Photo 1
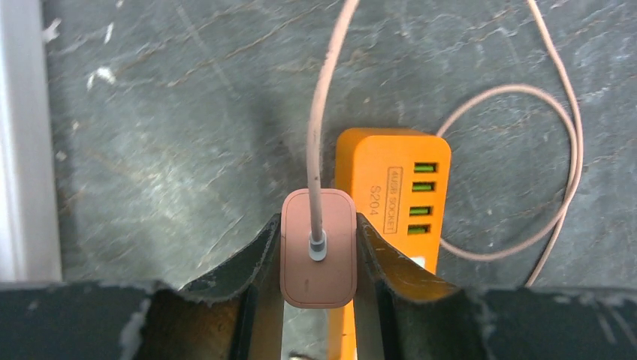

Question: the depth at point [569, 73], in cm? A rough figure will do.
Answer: The distance between the lens and point [569, 73] is 19 cm.

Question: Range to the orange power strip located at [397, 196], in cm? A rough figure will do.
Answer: The image puts the orange power strip located at [397, 196] at a depth of 15 cm.

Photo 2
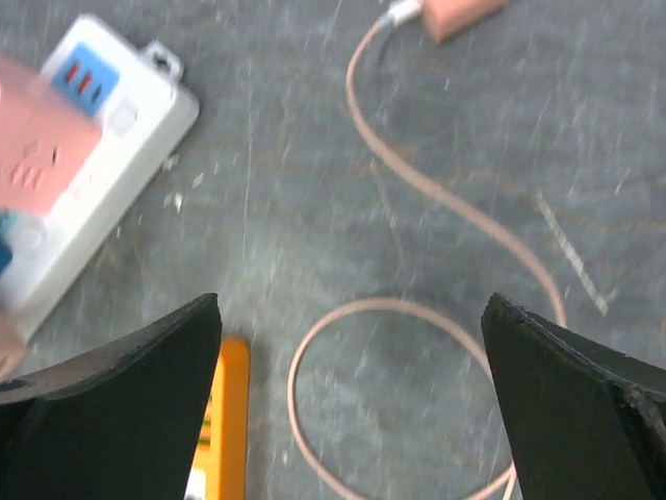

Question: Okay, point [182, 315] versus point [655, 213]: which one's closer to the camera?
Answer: The nearer to the camera, of point [182, 315] and point [655, 213], is point [182, 315].

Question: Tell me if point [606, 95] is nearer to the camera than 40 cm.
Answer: yep

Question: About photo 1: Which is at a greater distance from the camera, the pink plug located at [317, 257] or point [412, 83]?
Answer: Between the pink plug located at [317, 257] and point [412, 83], the object deeper in the scene is point [412, 83].

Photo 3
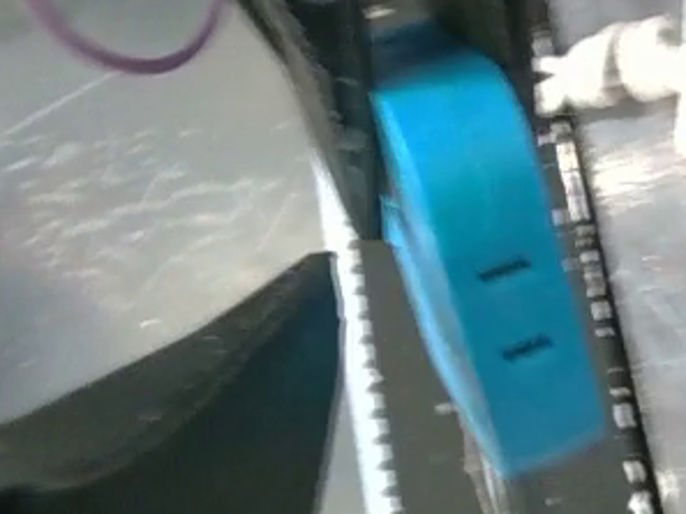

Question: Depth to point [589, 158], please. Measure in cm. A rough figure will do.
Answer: The distance between the lens and point [589, 158] is 39 cm.

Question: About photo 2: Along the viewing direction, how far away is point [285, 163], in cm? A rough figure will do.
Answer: Looking through the camera, point [285, 163] is about 26 cm away.

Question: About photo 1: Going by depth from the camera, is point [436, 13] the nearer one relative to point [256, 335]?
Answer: nope

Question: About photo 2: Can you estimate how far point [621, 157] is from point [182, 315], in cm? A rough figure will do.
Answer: Measured point to point, point [182, 315] and point [621, 157] are 22 cm apart.

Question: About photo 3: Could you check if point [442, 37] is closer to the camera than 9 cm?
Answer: nope

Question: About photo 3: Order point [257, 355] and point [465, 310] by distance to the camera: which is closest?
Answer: From the camera's viewpoint, the closer of point [257, 355] and point [465, 310] is point [257, 355].

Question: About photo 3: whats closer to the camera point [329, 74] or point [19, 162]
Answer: Of point [329, 74] and point [19, 162], the one in front from the camera's view is point [329, 74].

